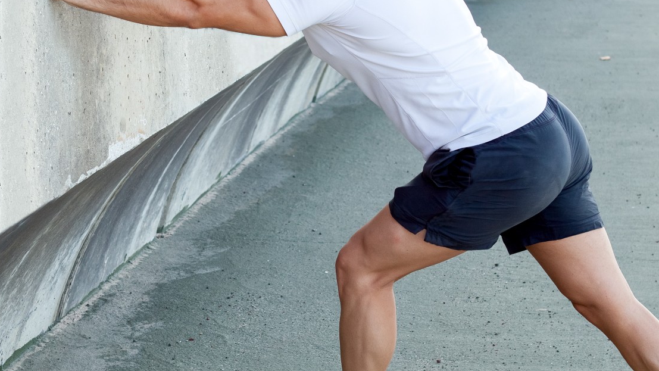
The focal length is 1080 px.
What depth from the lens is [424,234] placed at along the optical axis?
2.89m

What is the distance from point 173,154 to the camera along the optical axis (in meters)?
4.79

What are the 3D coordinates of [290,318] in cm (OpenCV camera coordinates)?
(-16, 53, 436)

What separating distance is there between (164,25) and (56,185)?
0.62 metres

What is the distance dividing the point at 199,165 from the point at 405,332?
166 centimetres

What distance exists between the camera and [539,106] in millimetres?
2902

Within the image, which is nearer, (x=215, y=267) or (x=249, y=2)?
(x=249, y=2)

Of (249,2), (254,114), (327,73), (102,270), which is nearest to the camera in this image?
(249,2)

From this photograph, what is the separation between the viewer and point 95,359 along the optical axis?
3.97 metres

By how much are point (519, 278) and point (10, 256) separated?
7.41 ft

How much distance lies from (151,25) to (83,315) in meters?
1.41

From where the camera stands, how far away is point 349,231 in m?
5.30

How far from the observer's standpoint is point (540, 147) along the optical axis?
2.83 meters

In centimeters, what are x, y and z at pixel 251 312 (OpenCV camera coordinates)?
(-31, 51, 440)

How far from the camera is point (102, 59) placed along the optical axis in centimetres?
337

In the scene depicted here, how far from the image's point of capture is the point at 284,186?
5938mm

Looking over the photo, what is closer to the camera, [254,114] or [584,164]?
[584,164]

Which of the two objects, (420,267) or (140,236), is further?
(140,236)

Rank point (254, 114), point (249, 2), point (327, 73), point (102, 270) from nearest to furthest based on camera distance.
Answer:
1. point (249, 2)
2. point (102, 270)
3. point (254, 114)
4. point (327, 73)

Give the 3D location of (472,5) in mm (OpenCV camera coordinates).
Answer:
(1547, -1953, 11655)

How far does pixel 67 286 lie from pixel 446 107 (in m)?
2.00

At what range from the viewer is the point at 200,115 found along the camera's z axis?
4721 mm

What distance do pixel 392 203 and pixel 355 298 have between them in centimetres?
29
